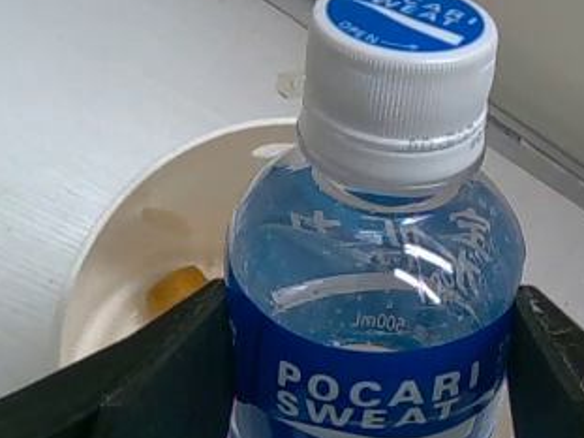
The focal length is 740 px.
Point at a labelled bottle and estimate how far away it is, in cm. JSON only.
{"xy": [378, 252], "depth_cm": 12.2}
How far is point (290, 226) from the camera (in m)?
0.126
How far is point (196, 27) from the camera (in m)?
0.557
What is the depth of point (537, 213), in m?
0.662
